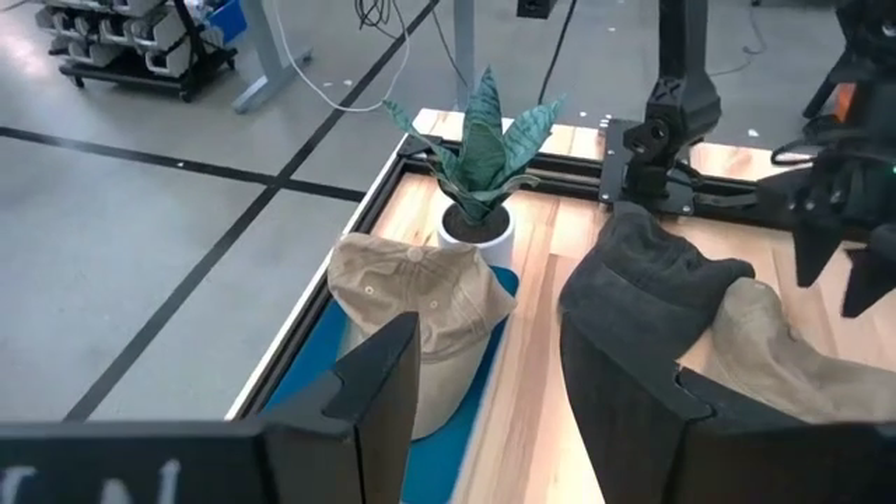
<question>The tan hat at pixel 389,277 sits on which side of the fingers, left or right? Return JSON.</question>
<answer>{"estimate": "left"}</answer>
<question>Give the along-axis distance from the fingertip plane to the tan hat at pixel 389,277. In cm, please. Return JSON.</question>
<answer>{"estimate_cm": 32.7}</answer>
